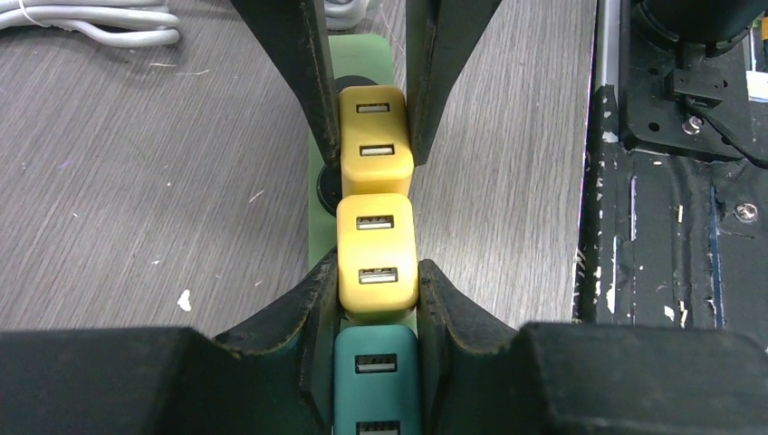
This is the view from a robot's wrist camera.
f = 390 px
### Suppose the wrist-camera picture is spun 180 degrees. Of the teal boxy USB plug at (377, 389) or the yellow plug at (377, 156), which ends up closer to the image's bottom?
The yellow plug.

### Picture a shutter sliding up over the image from the bottom. Which gets covered first: the yellow plug at (377, 156) or the teal boxy USB plug at (377, 389)?
The teal boxy USB plug.

